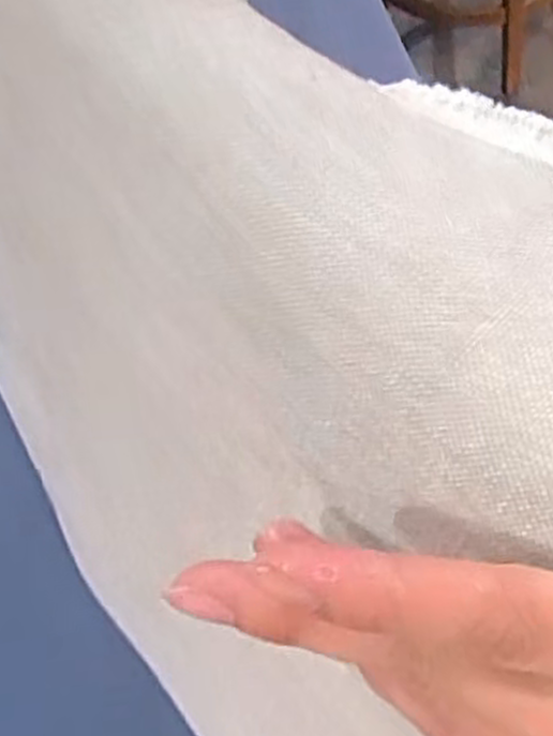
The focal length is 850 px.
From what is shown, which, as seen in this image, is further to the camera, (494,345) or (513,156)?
(513,156)

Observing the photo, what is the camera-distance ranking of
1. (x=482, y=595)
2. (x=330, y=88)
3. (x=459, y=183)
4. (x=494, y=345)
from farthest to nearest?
(x=330, y=88) → (x=459, y=183) → (x=494, y=345) → (x=482, y=595)

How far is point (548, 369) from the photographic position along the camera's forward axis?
0.176m

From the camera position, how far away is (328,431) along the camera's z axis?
21.0cm

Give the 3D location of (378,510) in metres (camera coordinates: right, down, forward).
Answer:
(0.025, 0.034, 0.204)

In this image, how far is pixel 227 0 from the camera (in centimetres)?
27.8

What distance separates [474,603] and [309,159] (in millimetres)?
116

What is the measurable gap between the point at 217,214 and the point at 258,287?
25 millimetres

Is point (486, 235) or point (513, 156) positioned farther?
point (513, 156)

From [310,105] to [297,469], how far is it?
98 millimetres

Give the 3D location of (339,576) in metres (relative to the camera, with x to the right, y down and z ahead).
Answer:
(0.012, 0.038, 0.158)

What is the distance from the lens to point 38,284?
36.1 cm

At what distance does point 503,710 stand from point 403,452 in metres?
0.057

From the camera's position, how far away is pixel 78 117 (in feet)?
0.892

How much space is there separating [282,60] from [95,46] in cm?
6.0

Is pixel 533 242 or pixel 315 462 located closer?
pixel 533 242

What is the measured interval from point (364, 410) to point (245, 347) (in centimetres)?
4.4

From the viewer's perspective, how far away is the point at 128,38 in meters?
0.261

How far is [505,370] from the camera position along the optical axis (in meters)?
0.179

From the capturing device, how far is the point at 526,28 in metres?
1.714

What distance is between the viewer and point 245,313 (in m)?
0.223

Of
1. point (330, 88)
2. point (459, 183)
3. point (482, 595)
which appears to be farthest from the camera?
point (330, 88)

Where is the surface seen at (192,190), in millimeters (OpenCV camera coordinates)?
(-22, -49, 235)
